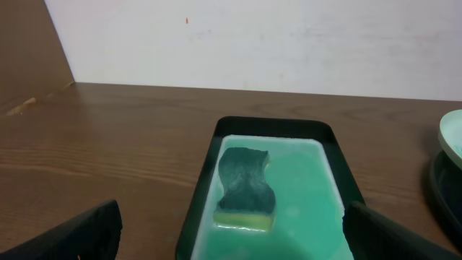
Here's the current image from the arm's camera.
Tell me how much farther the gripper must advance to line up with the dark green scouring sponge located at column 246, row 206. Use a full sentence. The along-axis distance from the fingertips to the dark green scouring sponge located at column 246, row 206 works out to 14.9 cm.
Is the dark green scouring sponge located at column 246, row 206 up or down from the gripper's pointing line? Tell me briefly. You'd move down.
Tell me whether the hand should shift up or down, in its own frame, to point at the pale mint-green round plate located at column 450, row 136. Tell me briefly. It's down in the gripper's frame.
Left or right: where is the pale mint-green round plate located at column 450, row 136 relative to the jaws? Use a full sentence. In this image, the pale mint-green round plate located at column 450, row 136 sits on the gripper's right.
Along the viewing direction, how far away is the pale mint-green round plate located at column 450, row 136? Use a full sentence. From where the picture was taken, the pale mint-green round plate located at column 450, row 136 is about 36.4 cm away.
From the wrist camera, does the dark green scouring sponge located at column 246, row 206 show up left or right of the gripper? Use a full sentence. Measured against the claw, the dark green scouring sponge located at column 246, row 206 lies right.
